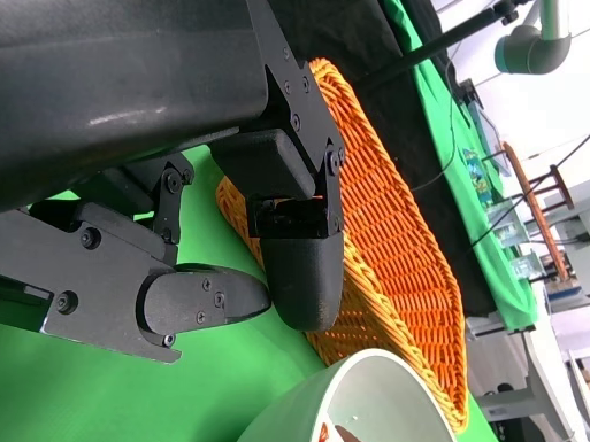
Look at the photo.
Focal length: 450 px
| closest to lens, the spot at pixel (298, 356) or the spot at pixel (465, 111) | The spot at pixel (298, 356) |
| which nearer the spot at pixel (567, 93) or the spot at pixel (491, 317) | The spot at pixel (491, 317) |
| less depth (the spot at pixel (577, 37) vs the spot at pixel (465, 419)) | The spot at pixel (465, 419) |
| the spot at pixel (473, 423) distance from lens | 639 mm |
